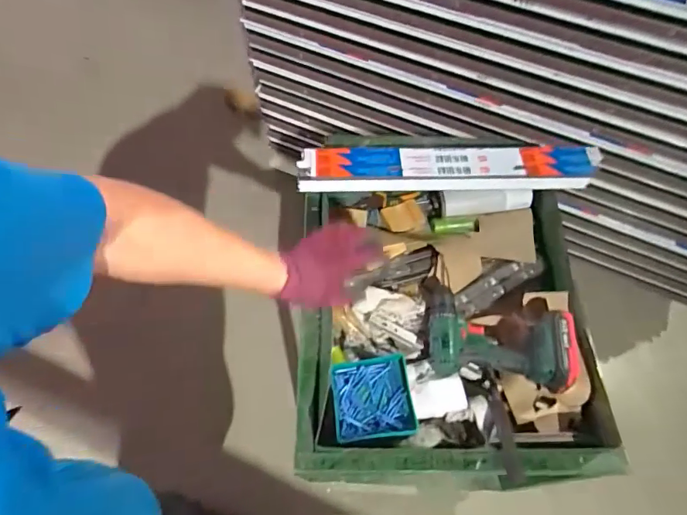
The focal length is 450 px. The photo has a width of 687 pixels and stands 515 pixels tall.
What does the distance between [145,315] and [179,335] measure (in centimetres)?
12.6

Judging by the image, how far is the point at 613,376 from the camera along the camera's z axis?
1.468 metres

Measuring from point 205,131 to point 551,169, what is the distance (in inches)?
64.52

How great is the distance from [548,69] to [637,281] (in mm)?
891

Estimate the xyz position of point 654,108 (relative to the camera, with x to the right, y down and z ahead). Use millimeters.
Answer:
(744, -356, 1072)

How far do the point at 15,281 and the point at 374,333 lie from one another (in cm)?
59.0

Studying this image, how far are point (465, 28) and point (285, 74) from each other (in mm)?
589

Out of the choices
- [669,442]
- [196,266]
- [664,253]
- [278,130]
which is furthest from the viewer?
[278,130]

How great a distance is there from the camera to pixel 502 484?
110.8cm

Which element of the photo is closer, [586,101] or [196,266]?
[196,266]

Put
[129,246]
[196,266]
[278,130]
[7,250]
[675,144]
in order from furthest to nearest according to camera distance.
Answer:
[278,130] → [675,144] → [196,266] → [129,246] → [7,250]

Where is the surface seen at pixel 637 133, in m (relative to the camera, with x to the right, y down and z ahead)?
(0.738, -0.312, 1.127)

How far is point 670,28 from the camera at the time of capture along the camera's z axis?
0.937 metres

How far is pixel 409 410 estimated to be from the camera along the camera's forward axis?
715 mm

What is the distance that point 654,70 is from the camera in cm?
101.3

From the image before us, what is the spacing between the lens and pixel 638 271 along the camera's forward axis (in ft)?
4.962

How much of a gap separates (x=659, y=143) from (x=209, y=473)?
1.524 m

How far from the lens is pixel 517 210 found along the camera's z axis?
0.961m

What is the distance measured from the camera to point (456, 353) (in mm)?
724

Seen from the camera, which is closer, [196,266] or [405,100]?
[196,266]

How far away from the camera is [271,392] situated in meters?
1.441

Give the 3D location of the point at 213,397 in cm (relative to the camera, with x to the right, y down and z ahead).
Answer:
(-40.5, 43.7, 140.3)

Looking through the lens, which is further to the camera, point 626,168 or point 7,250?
point 626,168
